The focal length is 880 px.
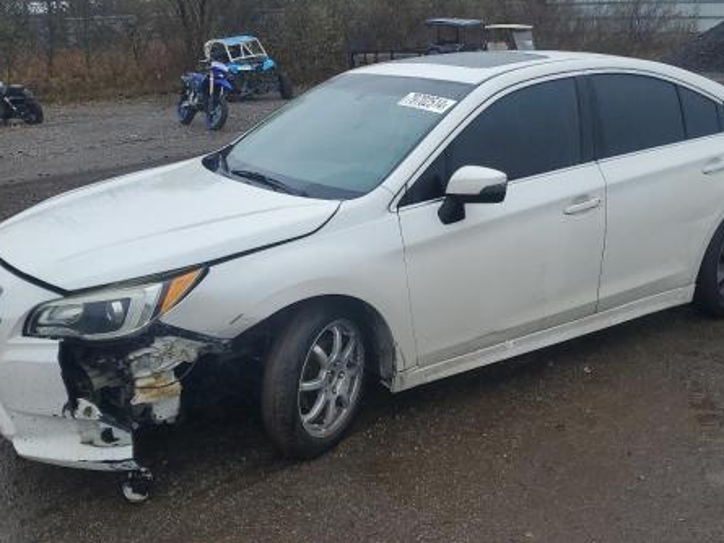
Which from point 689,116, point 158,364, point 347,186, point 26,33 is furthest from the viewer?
point 26,33

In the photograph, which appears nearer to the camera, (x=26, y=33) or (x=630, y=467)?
(x=630, y=467)

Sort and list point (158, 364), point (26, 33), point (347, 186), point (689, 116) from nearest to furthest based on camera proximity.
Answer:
1. point (158, 364)
2. point (347, 186)
3. point (689, 116)
4. point (26, 33)

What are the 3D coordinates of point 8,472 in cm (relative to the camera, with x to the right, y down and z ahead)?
(-152, 87, 383)

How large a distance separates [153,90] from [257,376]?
78.3ft

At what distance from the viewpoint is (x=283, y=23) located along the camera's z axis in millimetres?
28447

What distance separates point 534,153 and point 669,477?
167cm

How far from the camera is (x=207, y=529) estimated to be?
3.39 meters

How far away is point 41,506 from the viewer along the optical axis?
3574 millimetres

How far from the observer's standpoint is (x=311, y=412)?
3810 millimetres

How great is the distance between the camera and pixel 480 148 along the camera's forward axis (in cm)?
422

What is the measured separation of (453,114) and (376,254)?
871mm

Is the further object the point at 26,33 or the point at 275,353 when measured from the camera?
the point at 26,33

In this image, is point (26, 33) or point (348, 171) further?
point (26, 33)

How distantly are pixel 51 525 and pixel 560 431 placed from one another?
2.24 m

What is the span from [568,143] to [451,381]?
138 centimetres

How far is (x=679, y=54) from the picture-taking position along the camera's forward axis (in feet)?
92.8

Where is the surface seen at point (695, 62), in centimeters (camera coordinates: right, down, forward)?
(1016, -637, 2682)

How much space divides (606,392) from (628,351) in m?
0.60

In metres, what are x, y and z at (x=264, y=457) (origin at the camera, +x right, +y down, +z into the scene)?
(-0.43, 0.82, 3.90)

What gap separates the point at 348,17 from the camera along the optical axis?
29.7 meters

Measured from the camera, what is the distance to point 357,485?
3675mm

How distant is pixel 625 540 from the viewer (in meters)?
3.26
